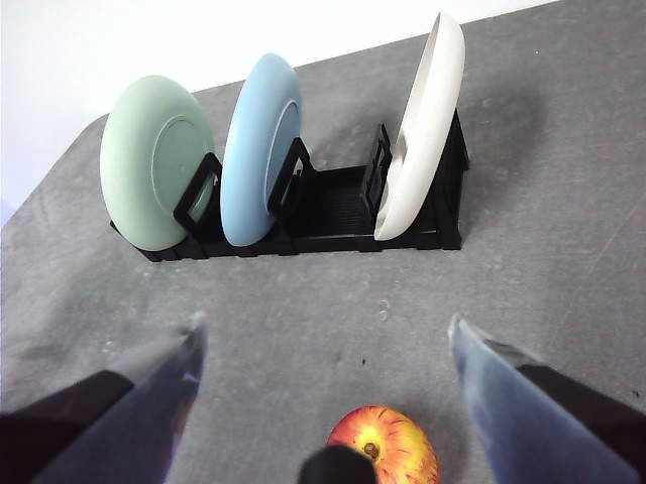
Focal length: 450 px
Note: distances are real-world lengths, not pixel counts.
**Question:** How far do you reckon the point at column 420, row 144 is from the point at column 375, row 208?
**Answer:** 165 millimetres

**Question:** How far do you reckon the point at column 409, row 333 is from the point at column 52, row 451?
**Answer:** 351 millimetres

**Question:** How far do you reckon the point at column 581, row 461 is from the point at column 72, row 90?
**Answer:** 1155 millimetres

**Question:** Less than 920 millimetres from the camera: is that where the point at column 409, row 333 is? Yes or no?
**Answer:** Yes

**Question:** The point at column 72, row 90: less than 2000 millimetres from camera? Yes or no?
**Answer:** Yes

